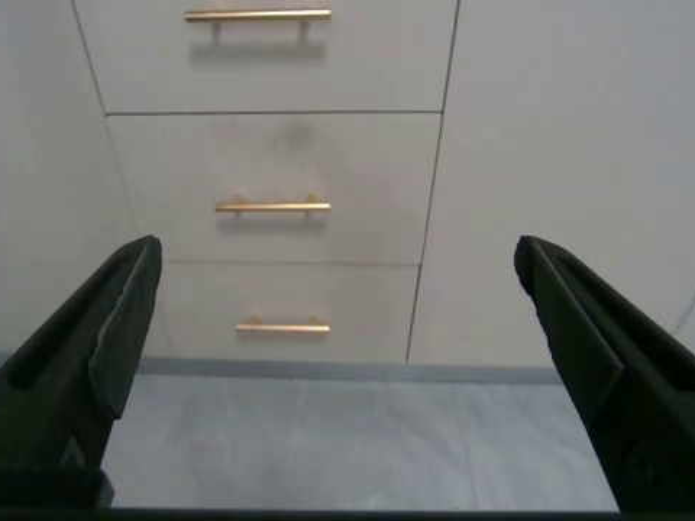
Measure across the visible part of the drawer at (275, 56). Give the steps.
Actual span ≈ 42.5 cm
Edges: (90, 56), (448, 56)
Apparent span = 448 − 90 = 358 px
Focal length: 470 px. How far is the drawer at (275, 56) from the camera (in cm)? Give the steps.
Distance = focal length × actual span ÷ apparent span = 470 × 42.5 ÷ 358 = 55.8 cm
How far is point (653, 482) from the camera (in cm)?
7.4
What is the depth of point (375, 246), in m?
0.728
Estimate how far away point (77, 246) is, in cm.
75.6
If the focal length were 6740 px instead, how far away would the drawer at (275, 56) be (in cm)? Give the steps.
Distance = focal length × actual span ÷ apparent span = 6740 × 42.5 ÷ 358 = 800.1 cm
